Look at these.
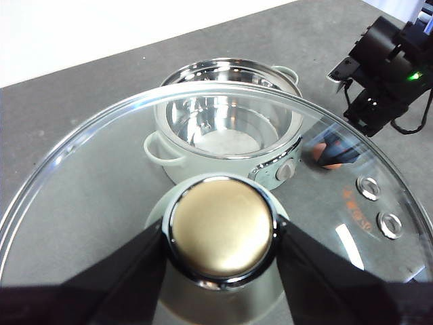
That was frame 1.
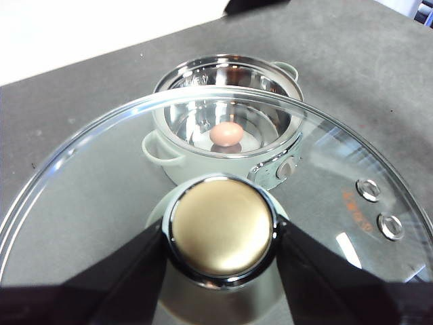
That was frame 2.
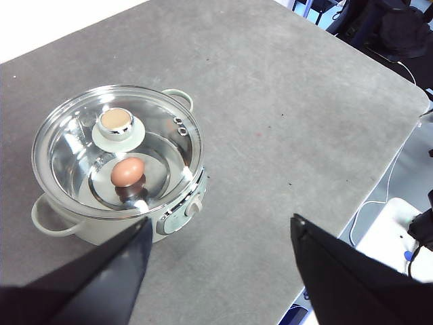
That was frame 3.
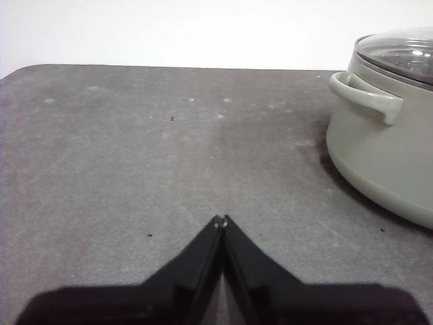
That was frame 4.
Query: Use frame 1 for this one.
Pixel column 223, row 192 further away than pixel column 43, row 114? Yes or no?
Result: No.
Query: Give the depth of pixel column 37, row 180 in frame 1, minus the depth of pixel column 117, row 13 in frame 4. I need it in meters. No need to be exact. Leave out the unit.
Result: -0.50
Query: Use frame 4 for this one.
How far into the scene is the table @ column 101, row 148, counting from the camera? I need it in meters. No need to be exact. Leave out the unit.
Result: 0.40
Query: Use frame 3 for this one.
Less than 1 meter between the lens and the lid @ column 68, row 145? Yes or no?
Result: Yes.
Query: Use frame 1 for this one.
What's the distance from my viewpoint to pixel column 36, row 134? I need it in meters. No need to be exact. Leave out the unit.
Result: 0.62
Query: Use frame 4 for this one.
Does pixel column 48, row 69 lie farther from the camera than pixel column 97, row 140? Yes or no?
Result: Yes.
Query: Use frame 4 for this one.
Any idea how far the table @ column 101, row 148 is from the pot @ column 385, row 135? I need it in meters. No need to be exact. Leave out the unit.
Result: 0.33
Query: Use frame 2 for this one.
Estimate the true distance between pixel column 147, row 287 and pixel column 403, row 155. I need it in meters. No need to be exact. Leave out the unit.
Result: 0.61
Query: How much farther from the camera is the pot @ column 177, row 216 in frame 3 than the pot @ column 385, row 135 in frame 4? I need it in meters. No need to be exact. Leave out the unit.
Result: 0.18
